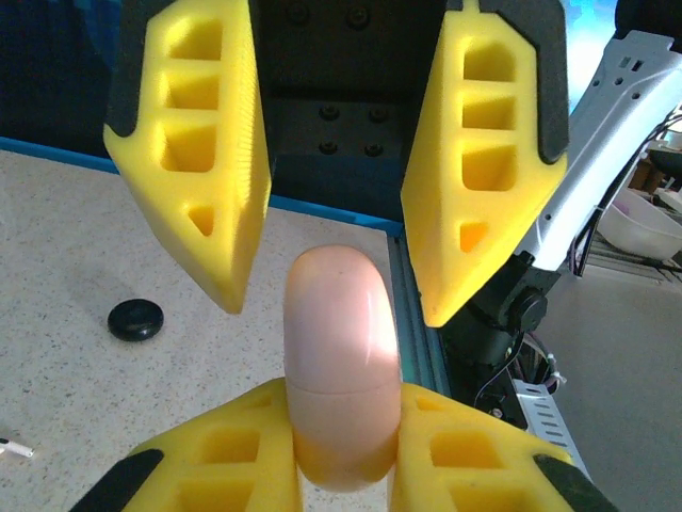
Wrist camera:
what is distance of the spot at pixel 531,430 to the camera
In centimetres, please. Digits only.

40

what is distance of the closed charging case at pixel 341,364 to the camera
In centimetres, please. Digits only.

6

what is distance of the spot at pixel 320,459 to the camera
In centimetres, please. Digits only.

7

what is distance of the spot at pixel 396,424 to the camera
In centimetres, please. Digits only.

7

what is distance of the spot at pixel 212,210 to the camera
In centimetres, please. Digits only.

8

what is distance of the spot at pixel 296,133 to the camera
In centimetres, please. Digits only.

14

